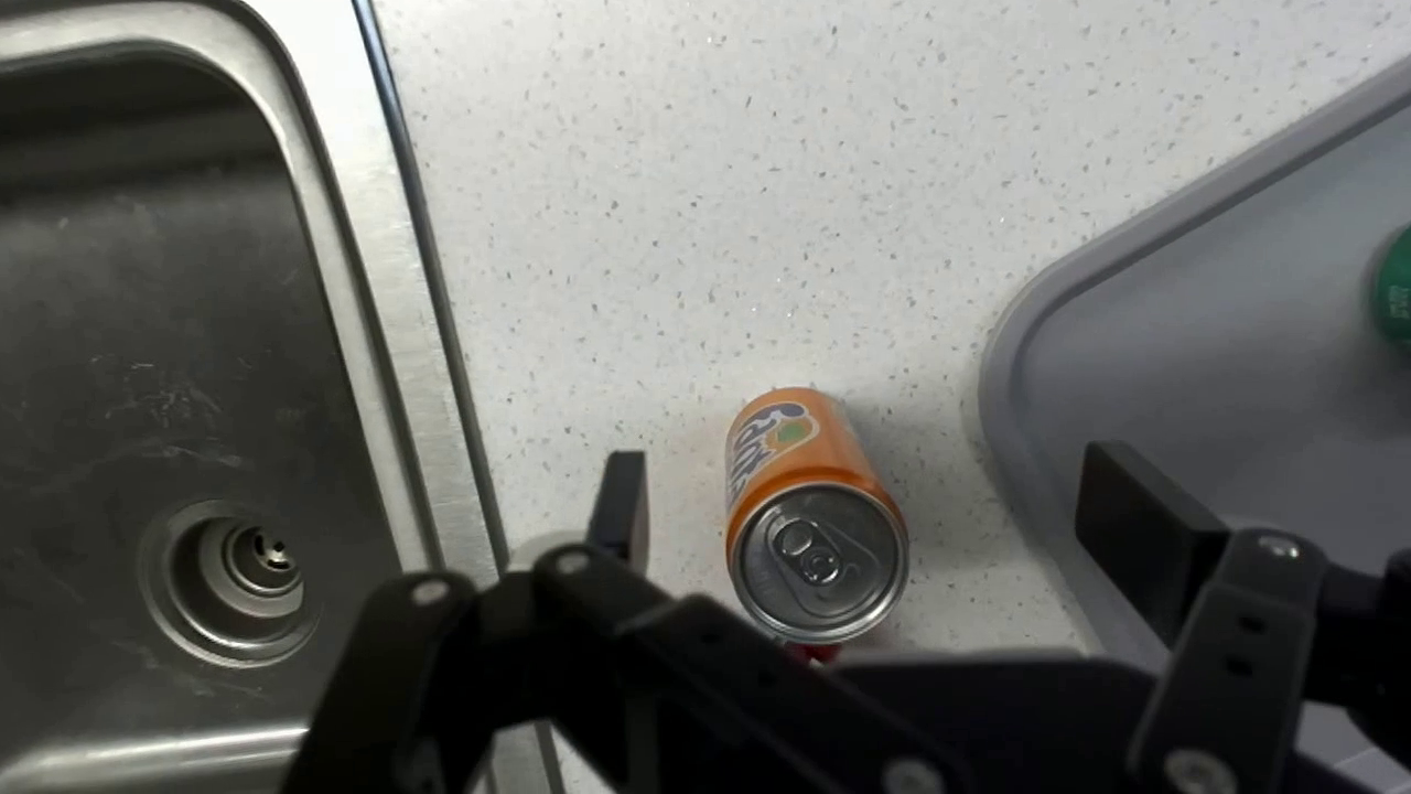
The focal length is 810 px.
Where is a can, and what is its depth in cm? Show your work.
Position in the image: (816, 530)
Opposite edges: (728, 516), (901, 516)
Span in the image = 901 - 728 = 173 px
Physical span: about 5.3 cm
Distance from the camera = focal length * physical span / span in the image = 810 * 5.3 / 173 = 24.8 cm
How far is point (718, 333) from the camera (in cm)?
33.4
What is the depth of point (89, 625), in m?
0.51
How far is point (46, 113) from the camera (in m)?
0.37
